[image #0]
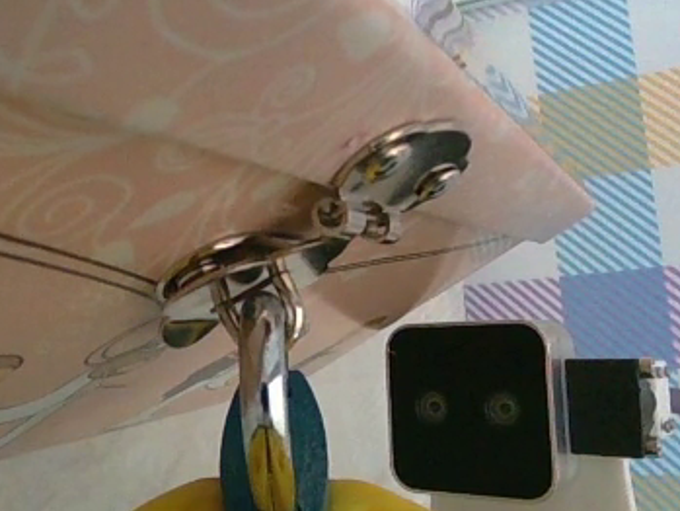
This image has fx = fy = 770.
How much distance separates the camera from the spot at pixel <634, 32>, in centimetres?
I'd say 72.1 cm.
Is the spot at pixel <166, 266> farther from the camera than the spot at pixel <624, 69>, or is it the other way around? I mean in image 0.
My answer is the spot at pixel <624, 69>.
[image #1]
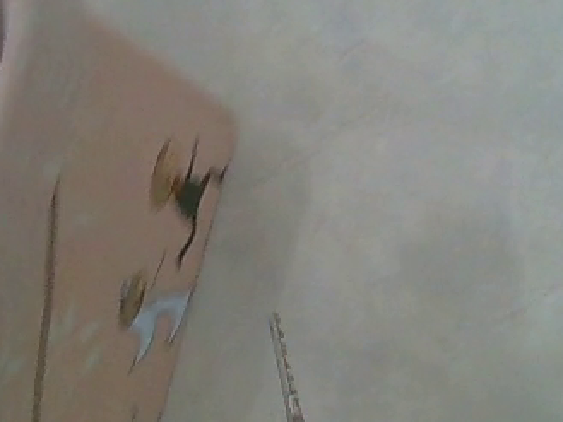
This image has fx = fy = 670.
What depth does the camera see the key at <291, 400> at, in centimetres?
I'd estimate 15.5 cm.
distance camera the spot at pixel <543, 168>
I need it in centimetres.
Roughly 14.6 cm.
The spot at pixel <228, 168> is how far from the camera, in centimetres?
Its depth is about 16.4 cm.
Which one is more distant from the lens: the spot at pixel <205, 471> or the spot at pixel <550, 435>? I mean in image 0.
I'd go with the spot at pixel <205, 471>.
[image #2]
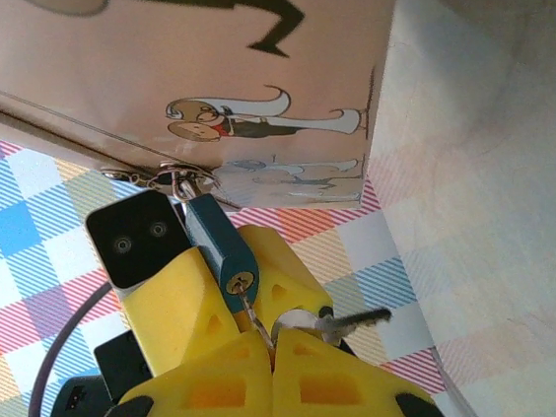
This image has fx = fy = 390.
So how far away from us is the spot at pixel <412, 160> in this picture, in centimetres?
33.4 cm, roughly.
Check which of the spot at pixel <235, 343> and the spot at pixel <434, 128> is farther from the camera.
The spot at pixel <434, 128>, I'd say.
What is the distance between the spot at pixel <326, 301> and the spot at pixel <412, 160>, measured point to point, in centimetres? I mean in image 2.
About 24.6 cm, straight-line.
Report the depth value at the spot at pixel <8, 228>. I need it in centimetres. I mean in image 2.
Its depth is about 72.3 cm.
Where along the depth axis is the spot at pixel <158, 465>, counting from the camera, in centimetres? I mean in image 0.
Estimated at 26.5 cm.
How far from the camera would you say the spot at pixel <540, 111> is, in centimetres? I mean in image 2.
It's 14.6 cm away.
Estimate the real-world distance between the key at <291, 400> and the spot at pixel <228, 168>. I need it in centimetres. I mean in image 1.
Straight line: 5.7 cm.
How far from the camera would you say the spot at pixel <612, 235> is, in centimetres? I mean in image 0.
Depth: 70.9 cm.
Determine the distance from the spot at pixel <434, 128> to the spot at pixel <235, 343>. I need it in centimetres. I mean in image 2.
Around 22.1 cm.
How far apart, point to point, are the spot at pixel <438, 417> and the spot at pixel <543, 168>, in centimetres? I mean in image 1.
Around 6.0 cm, point to point.
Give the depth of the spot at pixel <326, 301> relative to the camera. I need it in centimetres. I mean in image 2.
About 12.0 cm from the camera.
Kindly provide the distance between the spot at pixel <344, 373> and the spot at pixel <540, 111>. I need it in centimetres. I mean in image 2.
About 13.2 cm.
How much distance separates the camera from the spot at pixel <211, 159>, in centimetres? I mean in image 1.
Depth: 15.1 cm.
